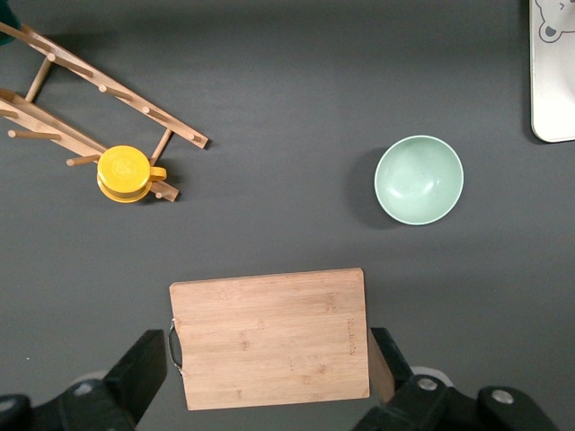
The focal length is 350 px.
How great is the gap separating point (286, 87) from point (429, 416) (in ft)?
1.775

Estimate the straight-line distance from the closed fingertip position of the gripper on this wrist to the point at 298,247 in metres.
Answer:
0.433

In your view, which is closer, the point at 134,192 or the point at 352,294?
the point at 134,192

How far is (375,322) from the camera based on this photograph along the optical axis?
2.016 feet

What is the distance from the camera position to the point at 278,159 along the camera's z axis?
57.6cm

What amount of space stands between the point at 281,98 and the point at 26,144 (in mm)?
432

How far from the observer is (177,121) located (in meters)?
0.540

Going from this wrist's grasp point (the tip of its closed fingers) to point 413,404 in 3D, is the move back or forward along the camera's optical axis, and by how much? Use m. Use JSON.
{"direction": "back", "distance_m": 0.070}

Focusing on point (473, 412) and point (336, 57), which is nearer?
point (473, 412)

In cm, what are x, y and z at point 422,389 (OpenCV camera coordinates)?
(3.9, 5.0, 10.2)

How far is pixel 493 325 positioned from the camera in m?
0.613

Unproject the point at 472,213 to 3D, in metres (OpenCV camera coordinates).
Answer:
(0.308, -0.010, 0.586)

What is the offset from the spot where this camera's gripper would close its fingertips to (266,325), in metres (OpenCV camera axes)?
(-0.031, 0.122, 0.438)

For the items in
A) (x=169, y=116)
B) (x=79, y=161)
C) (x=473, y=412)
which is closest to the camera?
(x=473, y=412)

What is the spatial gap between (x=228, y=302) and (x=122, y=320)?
0.198m

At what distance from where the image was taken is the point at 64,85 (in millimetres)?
561

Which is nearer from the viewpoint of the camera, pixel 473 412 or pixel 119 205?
pixel 473 412

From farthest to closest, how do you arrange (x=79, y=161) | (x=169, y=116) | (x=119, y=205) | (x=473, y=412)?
(x=119, y=205), (x=169, y=116), (x=79, y=161), (x=473, y=412)

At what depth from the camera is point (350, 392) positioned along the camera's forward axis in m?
0.622

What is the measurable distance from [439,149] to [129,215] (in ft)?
1.697

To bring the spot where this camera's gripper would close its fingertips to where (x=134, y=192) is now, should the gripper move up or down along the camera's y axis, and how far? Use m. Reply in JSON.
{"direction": "up", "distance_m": 0.100}

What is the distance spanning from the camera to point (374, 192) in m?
0.583

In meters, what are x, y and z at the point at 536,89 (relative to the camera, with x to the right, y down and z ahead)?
(0.396, -0.209, 0.554)

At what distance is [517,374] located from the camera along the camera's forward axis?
62.6cm

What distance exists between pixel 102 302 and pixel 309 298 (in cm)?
36.6

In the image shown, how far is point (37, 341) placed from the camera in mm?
624

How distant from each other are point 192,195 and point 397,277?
1.240 feet
